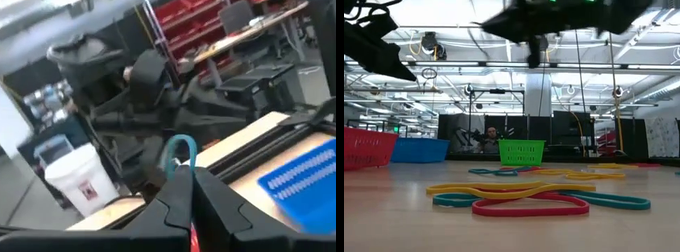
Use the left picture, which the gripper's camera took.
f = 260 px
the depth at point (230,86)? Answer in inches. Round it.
88 in
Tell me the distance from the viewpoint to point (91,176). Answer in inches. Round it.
83 in
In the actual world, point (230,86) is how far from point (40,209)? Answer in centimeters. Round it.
242 cm
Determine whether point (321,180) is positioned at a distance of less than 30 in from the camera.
Yes
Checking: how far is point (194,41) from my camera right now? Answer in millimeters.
3659 mm
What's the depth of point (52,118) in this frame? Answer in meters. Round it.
2.43 m
